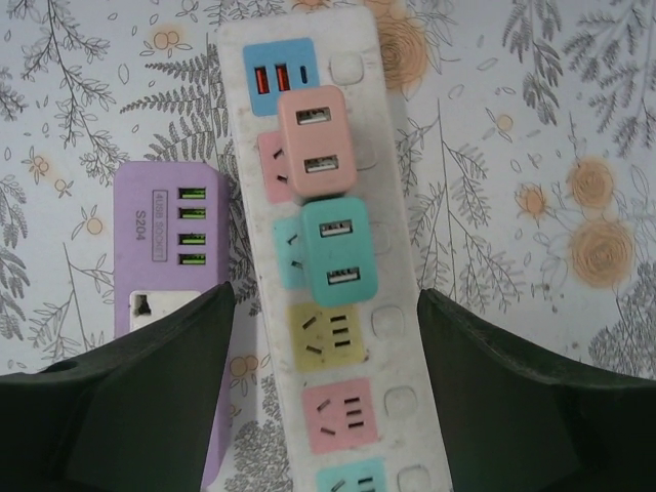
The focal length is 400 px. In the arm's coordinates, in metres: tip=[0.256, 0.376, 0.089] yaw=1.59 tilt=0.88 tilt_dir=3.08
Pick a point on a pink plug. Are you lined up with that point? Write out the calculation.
Pink plug: pixel (320, 138)
Where the gripper would land if lowered vertically: (325, 295)
Error right in the image ≈ -0.002 m
Error up in the image ≈ 0.058 m
Image right, in the arm's axes = (cos(yaw), sin(yaw)) = (cos(1.59), sin(1.59)) = (-0.019, 1.000)
Image up, in the arm's axes = (-sin(yaw), cos(yaw)) = (-1.000, -0.019)
Move = error right × image right + error up × image up = -0.002 × (-0.019, 1.000) + 0.058 × (-1.000, -0.019) = (-0.058, -0.003) m
Target = tip + move = (0.256, 0.376) + (-0.058, -0.003) = (0.198, 0.373) m
Length of the move = √((-0.058)² + (-0.003)²) = 0.058 m
Lined up (within 0.02 m)? 0.058 ≥ 0.02, so no
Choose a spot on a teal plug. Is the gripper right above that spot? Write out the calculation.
Teal plug: pixel (335, 251)
Where the gripper would land if lowered vertically: (325, 295)
Error right in the image ≈ 0.004 m
Error up in the image ≈ 0.017 m
Image right, in the arm's axes = (cos(yaw), sin(yaw)) = (cos(1.59), sin(1.59)) = (-0.019, 1.000)
Image up, in the arm's axes = (-sin(yaw), cos(yaw)) = (-1.000, -0.019)
Move = error right × image right + error up × image up = 0.004 × (-0.019, 1.000) + 0.017 × (-1.000, -0.019) = (-0.017, 0.004) m
Target = tip + move = (0.256, 0.376) + (-0.017, 0.004) = (0.239, 0.380) m
Length of the move = √((-0.017)² + 0.004²) = 0.017 m
Lined up (within 0.02 m)? 0.017 < 0.02, so yes
